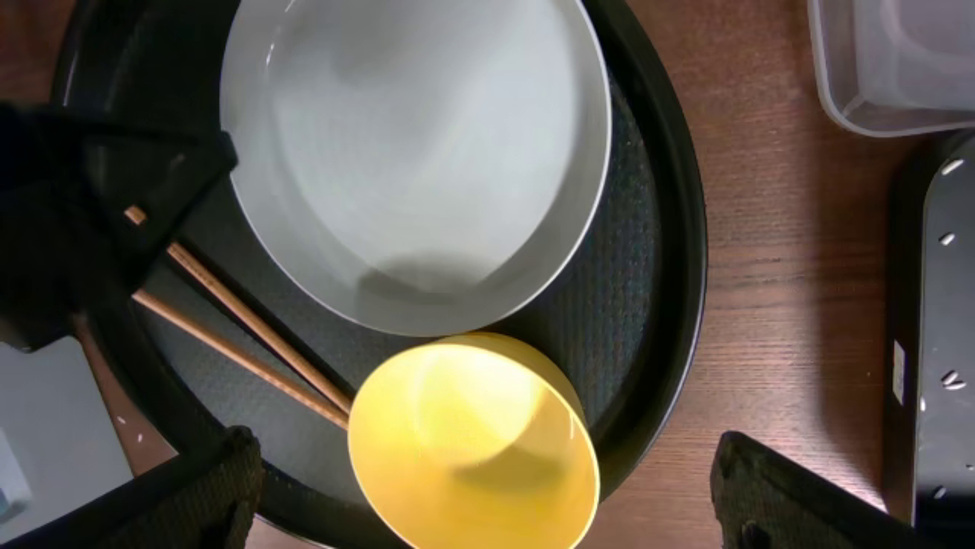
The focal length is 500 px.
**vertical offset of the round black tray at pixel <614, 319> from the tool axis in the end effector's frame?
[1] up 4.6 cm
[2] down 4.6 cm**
[2]

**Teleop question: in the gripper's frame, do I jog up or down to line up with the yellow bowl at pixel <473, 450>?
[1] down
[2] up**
[1]

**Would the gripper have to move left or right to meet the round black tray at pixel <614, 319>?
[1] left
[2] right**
[2]

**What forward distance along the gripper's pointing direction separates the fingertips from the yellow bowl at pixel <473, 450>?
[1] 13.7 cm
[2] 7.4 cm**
[1]

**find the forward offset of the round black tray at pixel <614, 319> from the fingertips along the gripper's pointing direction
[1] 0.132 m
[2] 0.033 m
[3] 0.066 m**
[1]

